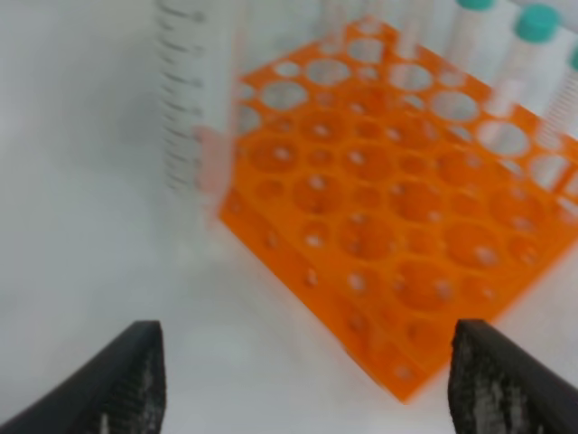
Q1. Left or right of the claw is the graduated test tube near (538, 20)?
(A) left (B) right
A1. (B)

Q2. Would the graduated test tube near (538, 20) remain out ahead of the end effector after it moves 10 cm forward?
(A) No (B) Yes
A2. (B)

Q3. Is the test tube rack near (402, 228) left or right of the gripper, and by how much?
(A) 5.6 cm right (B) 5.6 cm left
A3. (A)

